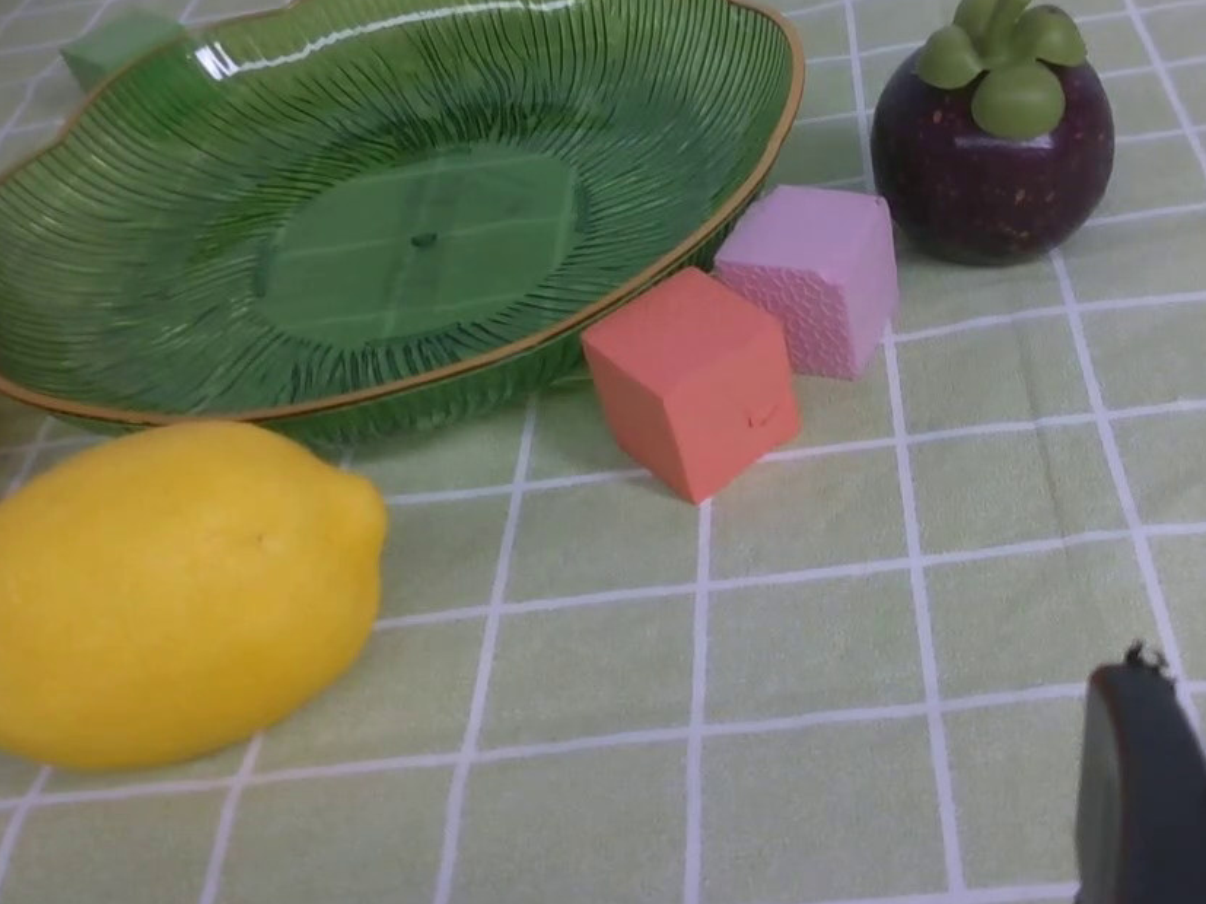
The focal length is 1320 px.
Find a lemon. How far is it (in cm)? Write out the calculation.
Pixel: (153, 611)
Endpoints: (112, 439), (198, 755)
Span in the image = sqrt((198 - 112)**2 + (755 - 439)**2) = 327 px
Real span ~ 6.5 cm
Depth = focal length * real span / span in the image = 1320 * 6.5 / 327 = 26.2 cm
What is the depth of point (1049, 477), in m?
0.301
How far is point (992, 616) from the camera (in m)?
0.275
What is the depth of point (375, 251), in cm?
41.7
